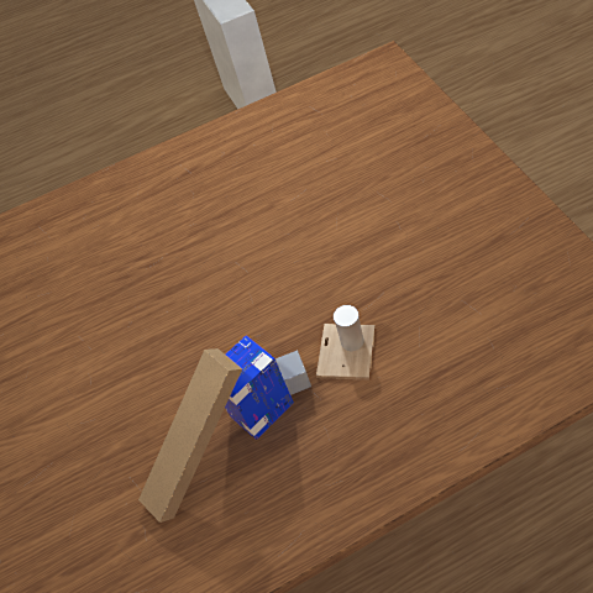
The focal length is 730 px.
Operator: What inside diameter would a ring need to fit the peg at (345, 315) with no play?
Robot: 3.4 centimeters
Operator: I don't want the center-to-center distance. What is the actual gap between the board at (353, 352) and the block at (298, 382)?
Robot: 1.1 centimeters
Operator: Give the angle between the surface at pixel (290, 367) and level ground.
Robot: 0 degrees
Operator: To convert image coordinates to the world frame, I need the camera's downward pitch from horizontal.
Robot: 53 degrees
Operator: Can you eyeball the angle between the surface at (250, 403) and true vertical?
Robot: 0 degrees
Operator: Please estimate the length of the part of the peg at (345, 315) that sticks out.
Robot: 6.9 centimeters
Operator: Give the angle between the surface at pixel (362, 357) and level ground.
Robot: 0 degrees
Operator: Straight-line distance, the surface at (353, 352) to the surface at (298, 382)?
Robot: 9.5 centimeters
